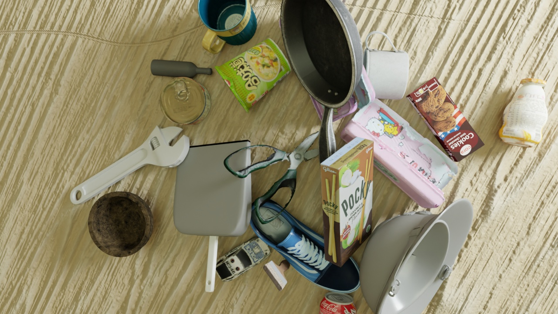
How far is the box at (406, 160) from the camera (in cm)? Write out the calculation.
Endpoints: (350, 119), (444, 201)
True span ≈ 21.1 cm
Span in the image = √((444 - 350)² + (201 - 119)²) = 125 px
Focal length ≈ 400 px
Distance = focal length · true span / span in the image = 400 · 21.1 / 125 = 67.5 cm
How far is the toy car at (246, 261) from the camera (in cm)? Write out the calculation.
Endpoints: (217, 274), (266, 243)
True span ≈ 10.6 cm
Span in the image = √((266 - 217)² + (274 - 243)²) = 58 px
Distance = focal length · true span / span in the image = 400 · 10.6 / 58 = 73.1 cm
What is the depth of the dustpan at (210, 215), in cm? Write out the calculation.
Endpoints: (210, 144), (210, 292)
True span ≈ 26.3 cm
Span in the image = 292 - 144 = 148 px
Distance = focal length · true span / span in the image = 400 · 26.3 / 148 = 71.1 cm
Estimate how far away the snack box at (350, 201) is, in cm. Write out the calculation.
Endpoints: (346, 143), (346, 261)
True span ≈ 19.0 cm
Span in the image = 261 - 143 = 118 px
Distance = focal length · true span / span in the image = 400 · 19.0 / 118 = 64.4 cm
